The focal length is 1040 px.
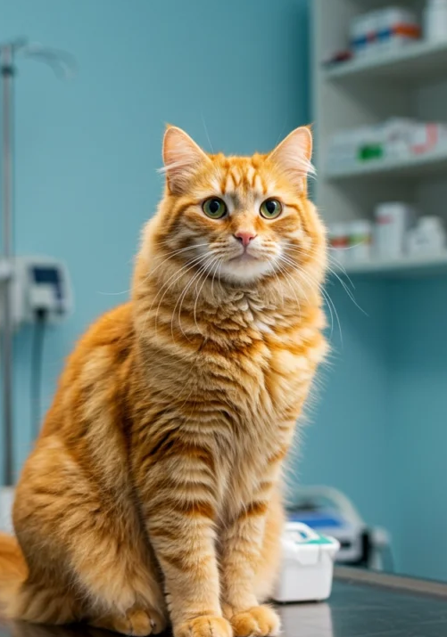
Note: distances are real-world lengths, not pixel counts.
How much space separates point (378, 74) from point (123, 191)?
3.12 feet

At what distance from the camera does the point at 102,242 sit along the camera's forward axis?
3030 mm

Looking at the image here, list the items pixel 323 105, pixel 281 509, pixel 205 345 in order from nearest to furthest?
1. pixel 205 345
2. pixel 281 509
3. pixel 323 105

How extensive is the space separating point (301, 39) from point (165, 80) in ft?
1.95

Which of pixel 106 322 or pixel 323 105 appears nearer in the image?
pixel 106 322

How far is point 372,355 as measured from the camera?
3.64m

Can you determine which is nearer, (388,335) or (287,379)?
(287,379)

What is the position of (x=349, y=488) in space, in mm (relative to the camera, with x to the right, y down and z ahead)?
(430, 583, 3541)

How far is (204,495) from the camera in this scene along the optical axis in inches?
48.9

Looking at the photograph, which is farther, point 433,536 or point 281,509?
point 433,536

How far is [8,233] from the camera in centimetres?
268

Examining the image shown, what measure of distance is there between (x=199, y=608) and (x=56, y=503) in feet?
0.73

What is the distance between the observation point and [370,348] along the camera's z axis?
3.64m

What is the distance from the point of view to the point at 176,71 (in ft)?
10.5

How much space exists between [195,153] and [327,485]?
235cm

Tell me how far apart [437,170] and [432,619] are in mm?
2157

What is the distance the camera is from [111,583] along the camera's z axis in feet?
4.13

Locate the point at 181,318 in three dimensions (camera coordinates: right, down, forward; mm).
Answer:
(-50, 0, 1240)

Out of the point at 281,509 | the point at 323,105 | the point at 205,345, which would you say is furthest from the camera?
the point at 323,105

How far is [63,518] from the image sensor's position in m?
1.27

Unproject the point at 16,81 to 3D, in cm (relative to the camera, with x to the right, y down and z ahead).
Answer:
(-57, -65, 286)

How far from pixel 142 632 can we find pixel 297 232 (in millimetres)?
523

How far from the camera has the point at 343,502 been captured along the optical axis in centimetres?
303
